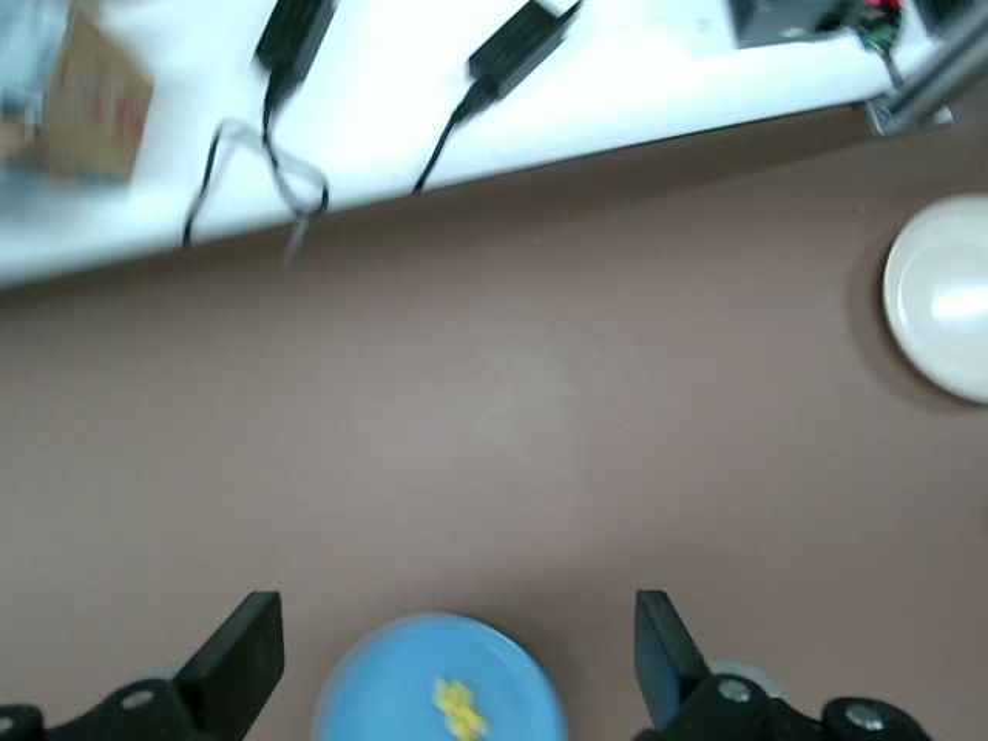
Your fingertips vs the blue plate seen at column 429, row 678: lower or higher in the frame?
Higher

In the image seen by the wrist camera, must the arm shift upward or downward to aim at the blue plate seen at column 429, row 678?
Down

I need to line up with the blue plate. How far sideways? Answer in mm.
Left by 49 mm

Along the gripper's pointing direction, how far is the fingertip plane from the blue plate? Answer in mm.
326 mm

